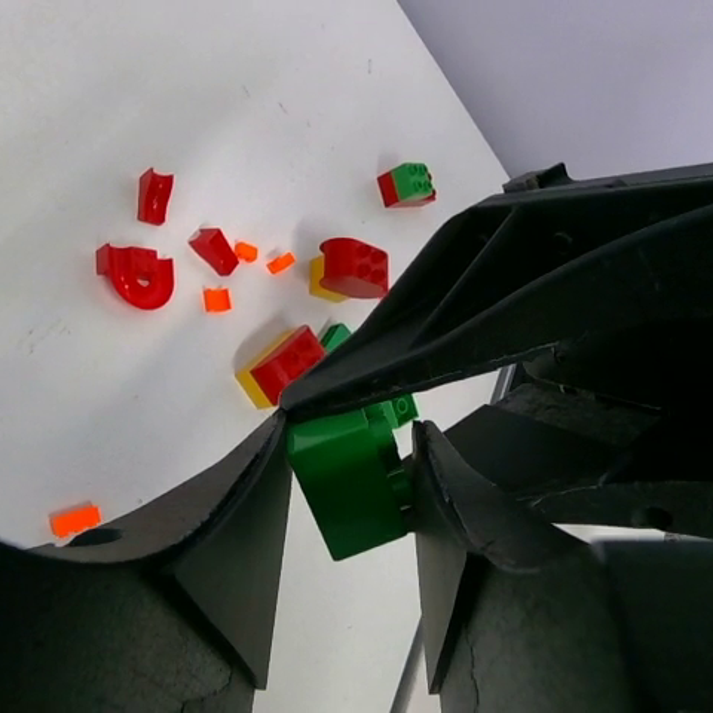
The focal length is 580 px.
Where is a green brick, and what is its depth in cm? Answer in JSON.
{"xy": [412, 177], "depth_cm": 56.1}
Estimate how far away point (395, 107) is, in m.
0.621
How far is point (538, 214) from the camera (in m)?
0.142
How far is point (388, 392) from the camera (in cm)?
13.4
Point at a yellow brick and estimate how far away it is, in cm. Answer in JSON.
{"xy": [315, 288], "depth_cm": 48.7}
